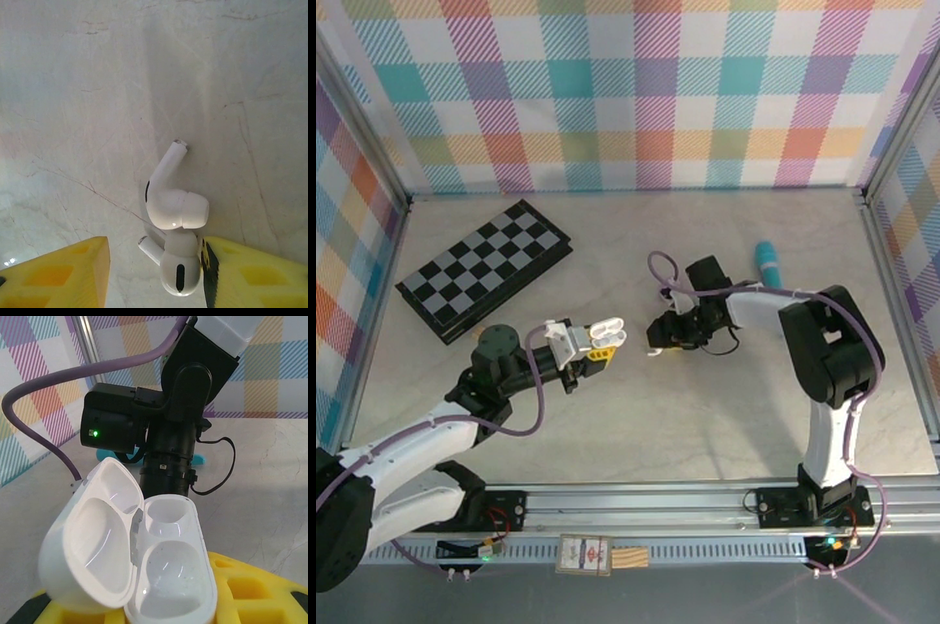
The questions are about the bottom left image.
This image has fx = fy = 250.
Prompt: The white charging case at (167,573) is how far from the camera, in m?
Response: 0.067 m.

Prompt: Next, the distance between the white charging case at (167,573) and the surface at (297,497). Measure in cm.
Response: 37.4 cm.

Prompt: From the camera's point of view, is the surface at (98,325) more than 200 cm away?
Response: No.

